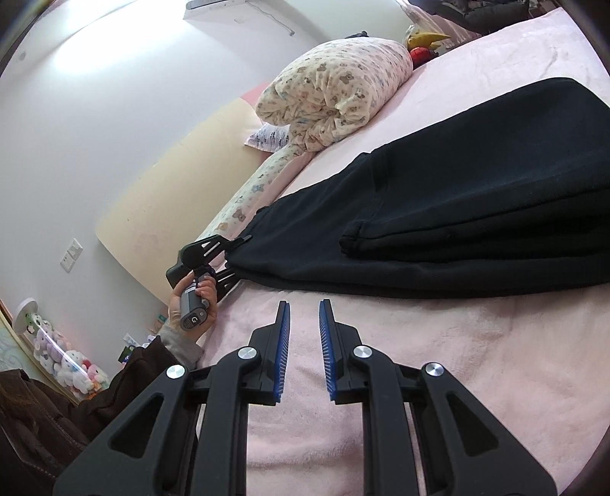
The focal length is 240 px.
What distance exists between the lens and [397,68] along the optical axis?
684 millimetres

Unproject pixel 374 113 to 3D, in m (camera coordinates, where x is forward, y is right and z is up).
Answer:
(0.630, 0.217, 0.424)

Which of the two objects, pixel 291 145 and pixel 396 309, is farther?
pixel 291 145

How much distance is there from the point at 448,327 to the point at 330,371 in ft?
0.256

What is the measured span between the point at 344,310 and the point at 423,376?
12.5 cm

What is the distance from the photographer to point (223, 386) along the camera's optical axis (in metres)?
0.063

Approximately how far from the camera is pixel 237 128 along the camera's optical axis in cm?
124.4

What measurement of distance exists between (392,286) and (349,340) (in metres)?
0.085

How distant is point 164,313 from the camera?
1.065m

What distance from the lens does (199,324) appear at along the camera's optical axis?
0.993ft

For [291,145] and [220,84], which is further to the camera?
[220,84]

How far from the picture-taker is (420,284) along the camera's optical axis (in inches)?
5.39

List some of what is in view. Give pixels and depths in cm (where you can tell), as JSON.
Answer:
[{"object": "long pillow", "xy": [248, 202], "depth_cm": 77.2}, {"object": "headboard", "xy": [160, 190], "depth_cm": 102.5}, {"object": "pants", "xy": [477, 228]}, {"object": "rolled floral quilt", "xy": [336, 87], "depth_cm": 60.6}]

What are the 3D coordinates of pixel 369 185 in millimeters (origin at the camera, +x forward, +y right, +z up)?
(255, 74, 72)

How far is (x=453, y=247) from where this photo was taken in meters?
0.125

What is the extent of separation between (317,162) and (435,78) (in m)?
0.509

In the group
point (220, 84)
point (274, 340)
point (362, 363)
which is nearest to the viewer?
point (362, 363)

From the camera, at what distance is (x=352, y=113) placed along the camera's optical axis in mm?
625
